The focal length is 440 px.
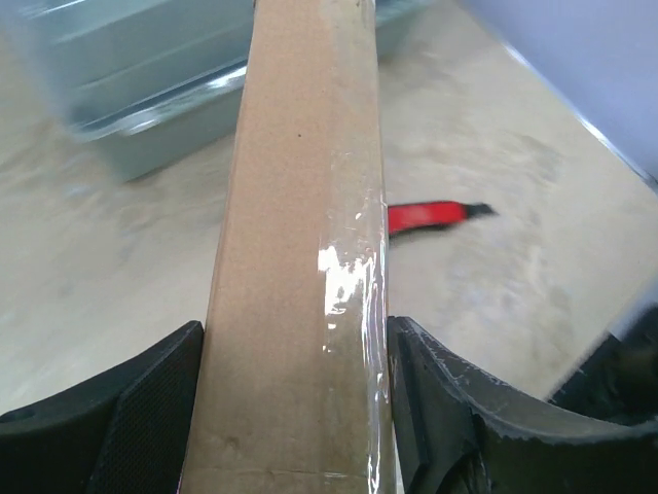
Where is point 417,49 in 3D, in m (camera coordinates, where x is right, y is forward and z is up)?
(0.119, 0.592, 0.263)

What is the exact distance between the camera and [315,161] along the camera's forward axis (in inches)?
6.34

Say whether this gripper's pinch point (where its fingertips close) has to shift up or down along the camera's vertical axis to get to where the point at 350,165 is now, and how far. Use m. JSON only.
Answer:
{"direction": "up", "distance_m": 0.055}

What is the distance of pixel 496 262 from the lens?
493 mm

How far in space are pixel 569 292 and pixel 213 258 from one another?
0.39 meters

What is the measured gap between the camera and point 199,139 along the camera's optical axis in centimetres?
46.2

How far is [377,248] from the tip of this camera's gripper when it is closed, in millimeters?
36

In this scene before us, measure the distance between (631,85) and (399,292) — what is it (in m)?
0.42

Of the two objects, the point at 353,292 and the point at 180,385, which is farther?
the point at 353,292

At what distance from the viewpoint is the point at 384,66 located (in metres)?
0.57

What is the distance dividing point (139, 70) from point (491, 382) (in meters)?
0.35

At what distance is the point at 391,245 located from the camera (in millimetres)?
487

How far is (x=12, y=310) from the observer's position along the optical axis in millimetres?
396

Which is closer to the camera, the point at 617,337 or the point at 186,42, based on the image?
the point at 186,42

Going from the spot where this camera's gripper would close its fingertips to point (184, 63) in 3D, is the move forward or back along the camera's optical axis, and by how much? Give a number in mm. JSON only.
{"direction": "forward", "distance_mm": 212}

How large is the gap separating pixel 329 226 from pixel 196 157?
373 millimetres

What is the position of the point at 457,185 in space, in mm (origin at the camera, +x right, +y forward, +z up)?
(151, 522, 72)

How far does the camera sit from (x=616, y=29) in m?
0.55

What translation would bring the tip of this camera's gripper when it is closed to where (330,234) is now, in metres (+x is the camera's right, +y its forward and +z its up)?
(0.010, 0.000, 0.030)

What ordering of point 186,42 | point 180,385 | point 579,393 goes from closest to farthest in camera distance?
point 180,385 → point 186,42 → point 579,393

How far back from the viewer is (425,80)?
573 mm

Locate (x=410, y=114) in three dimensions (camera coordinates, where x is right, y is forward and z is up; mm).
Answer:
(101, 550, 164)

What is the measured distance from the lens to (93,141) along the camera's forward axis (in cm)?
35.4

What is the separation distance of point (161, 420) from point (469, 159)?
0.51 m

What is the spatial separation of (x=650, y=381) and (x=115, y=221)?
1.637 ft

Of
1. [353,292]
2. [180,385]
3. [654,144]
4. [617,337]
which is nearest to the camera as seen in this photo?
[180,385]

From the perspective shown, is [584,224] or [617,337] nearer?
[617,337]
